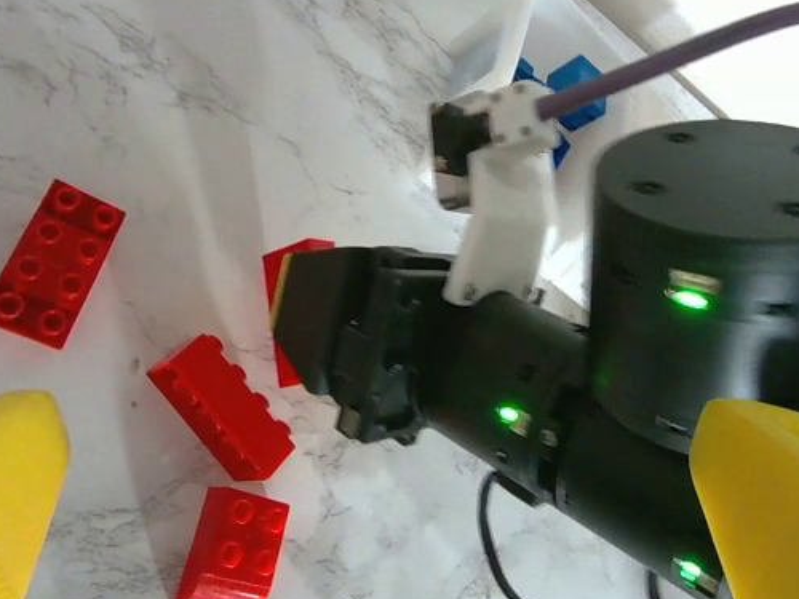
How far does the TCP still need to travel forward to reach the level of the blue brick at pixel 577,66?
388 mm
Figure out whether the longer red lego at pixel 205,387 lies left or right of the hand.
Left
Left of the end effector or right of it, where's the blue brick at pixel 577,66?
Right
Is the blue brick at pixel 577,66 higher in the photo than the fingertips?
Yes
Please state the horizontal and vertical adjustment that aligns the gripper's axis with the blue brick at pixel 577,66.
Right 141 mm / down 46 mm
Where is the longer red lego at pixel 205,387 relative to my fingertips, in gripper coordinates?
Left 70 mm / down 106 mm / forward 119 mm
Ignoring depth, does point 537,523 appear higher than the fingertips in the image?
No
